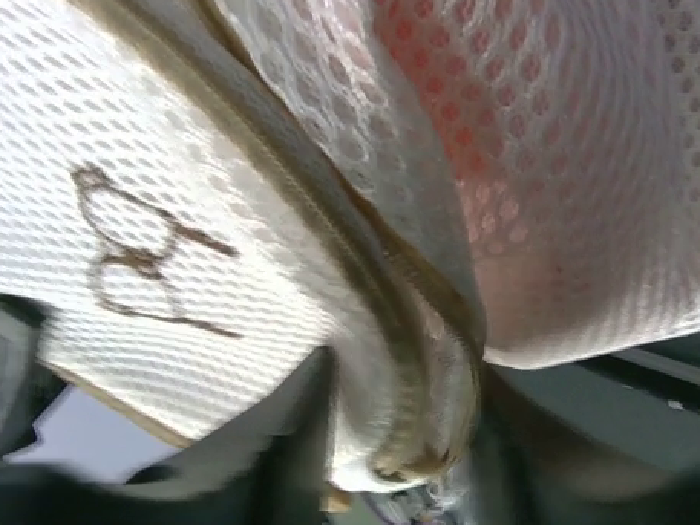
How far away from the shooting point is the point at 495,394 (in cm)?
10.6

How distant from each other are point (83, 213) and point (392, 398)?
83 millimetres

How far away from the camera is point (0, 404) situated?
0.667ft

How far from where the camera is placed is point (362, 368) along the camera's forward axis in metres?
0.128

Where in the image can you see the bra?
(434, 32)

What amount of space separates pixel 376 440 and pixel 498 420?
0.151 feet

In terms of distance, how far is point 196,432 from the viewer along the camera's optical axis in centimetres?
18.1

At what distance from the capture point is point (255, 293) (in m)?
0.135

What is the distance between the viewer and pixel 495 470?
0.290ft

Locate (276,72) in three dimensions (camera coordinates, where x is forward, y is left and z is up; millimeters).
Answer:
(108, 13, 33)

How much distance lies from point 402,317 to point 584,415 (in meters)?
0.208

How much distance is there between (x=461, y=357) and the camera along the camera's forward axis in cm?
12.4

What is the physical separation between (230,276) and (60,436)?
0.696 meters

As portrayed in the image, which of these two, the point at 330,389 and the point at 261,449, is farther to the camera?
the point at 330,389

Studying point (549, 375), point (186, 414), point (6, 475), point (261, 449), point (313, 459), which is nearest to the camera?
point (6, 475)

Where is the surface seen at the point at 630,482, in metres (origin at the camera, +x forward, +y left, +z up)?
(0.064, -0.031, -0.025)

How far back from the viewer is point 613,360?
0.794ft

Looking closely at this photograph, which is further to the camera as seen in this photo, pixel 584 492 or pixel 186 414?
pixel 186 414
